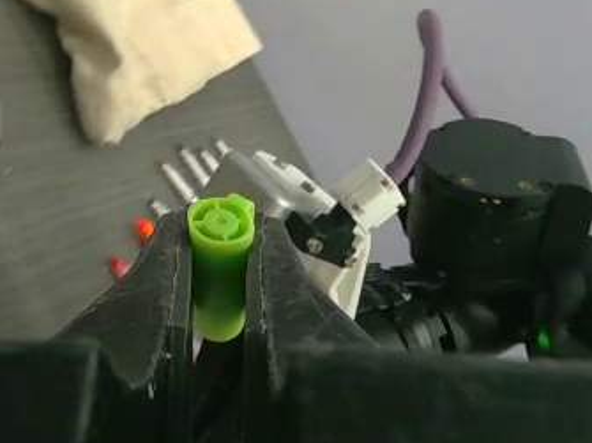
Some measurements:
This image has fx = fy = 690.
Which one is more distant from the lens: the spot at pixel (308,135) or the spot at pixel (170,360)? The more distant is the spot at pixel (308,135).
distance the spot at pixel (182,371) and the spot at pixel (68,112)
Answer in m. approx 0.458 metres
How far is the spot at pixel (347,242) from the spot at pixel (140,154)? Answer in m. Around 0.334 metres, point to point.
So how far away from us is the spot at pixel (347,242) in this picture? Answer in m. Estimated at 0.243 metres.
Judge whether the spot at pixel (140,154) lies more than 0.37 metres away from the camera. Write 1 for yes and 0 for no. 1
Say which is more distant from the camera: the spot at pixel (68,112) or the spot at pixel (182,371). The spot at pixel (68,112) is further.
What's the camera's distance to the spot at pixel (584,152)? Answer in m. About 0.726 metres from the camera.
